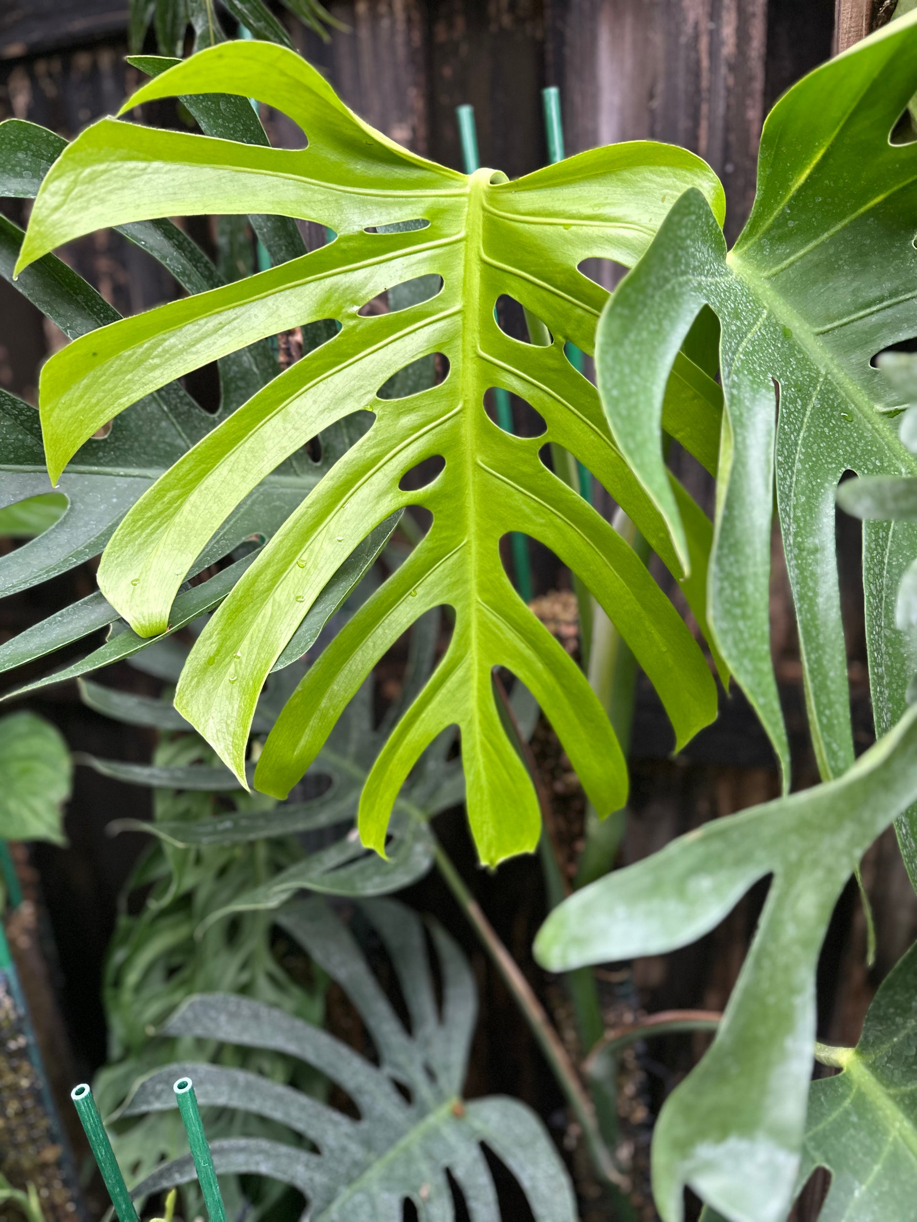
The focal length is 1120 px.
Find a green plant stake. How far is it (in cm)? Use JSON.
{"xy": [495, 393], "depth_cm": 83.9}
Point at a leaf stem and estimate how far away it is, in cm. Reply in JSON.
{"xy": [533, 1020], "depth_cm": 80.7}
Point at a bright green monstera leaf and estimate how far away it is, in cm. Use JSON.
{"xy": [405, 434], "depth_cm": 56.4}
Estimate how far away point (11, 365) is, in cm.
96.6
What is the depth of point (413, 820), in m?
0.777
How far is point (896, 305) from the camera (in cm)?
54.1
